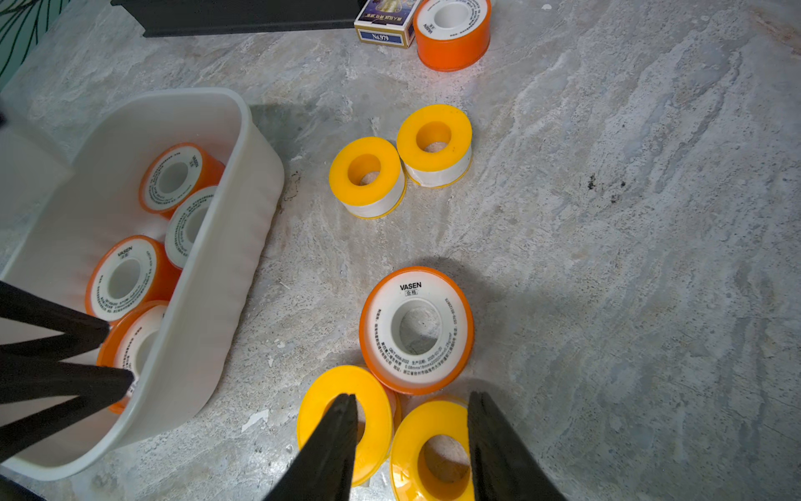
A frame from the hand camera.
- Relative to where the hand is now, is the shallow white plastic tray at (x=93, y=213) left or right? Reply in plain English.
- My answer: left.
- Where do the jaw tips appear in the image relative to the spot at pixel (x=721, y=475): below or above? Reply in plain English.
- In the image, the jaw tips are above the spot at pixel (x=721, y=475).
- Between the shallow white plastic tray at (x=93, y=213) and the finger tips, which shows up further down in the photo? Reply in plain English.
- In the photo, the finger tips appear further down.
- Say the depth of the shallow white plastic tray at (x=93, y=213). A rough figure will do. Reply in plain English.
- It's about 24 cm away.
